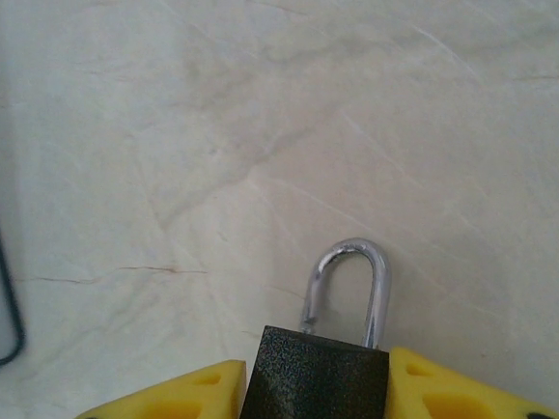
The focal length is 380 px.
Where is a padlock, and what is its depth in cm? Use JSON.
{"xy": [314, 391], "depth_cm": 8.2}
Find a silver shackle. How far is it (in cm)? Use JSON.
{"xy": [379, 284], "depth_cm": 10.7}
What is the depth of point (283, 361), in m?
0.086
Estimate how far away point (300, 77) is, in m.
0.127
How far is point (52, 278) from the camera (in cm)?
15.5
